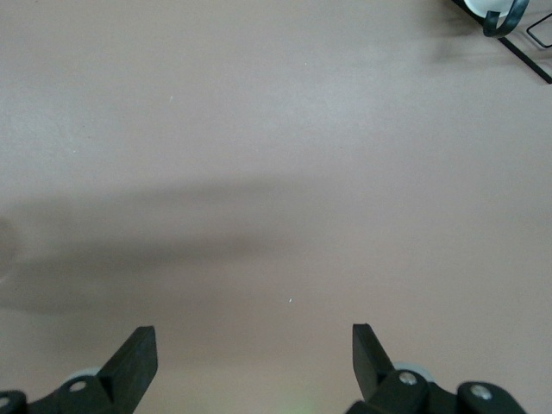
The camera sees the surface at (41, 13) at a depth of 49.9 cm.
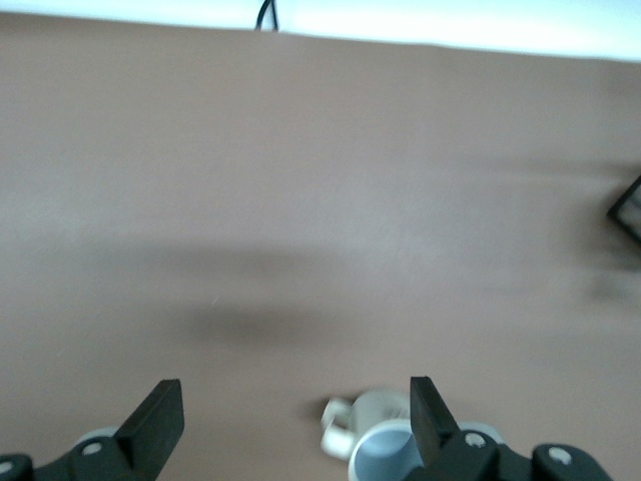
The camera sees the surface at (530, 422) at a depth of 42.4 cm.
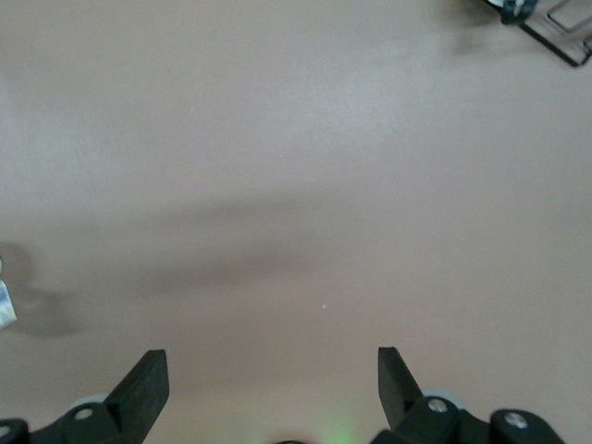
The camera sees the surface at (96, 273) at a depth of 62.6 cm.
